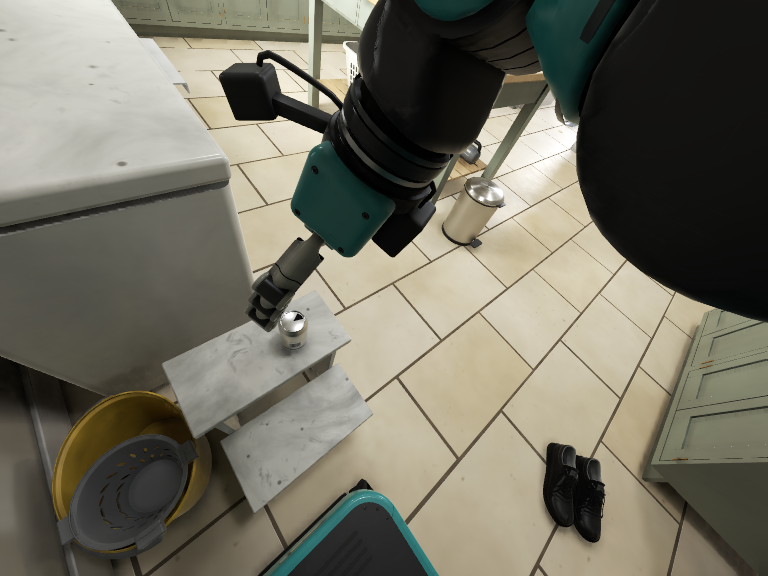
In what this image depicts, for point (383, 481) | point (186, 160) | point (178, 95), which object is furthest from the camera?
point (383, 481)

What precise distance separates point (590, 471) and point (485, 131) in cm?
308.7

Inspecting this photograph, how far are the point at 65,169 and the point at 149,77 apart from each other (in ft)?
1.11

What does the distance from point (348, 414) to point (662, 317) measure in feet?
7.80

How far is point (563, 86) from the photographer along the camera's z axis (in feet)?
0.25

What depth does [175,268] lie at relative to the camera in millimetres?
648

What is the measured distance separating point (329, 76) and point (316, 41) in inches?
34.35

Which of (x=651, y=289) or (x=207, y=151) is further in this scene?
(x=651, y=289)

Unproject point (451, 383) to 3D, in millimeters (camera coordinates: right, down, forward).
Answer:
(320, 453, 1295)

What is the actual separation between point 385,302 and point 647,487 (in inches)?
58.04

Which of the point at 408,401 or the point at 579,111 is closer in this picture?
the point at 579,111

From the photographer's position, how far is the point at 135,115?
531 millimetres

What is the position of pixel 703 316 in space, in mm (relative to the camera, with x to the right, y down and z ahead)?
(2230, 199, 1907)

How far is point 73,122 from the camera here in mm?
483

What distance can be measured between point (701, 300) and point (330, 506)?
3.570 feet

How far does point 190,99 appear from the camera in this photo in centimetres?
201.1

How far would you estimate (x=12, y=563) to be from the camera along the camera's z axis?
55.6 cm

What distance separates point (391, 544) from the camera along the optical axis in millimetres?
744

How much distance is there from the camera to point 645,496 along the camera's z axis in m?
1.23

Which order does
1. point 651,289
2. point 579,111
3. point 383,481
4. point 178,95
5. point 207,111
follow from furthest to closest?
point 651,289 > point 207,111 > point 383,481 > point 178,95 > point 579,111

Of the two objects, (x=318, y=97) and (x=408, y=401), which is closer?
(x=408, y=401)

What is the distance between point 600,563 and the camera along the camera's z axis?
1.04 metres

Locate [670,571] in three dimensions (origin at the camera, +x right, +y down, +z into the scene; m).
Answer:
(1.140, 1.128, 1.087)
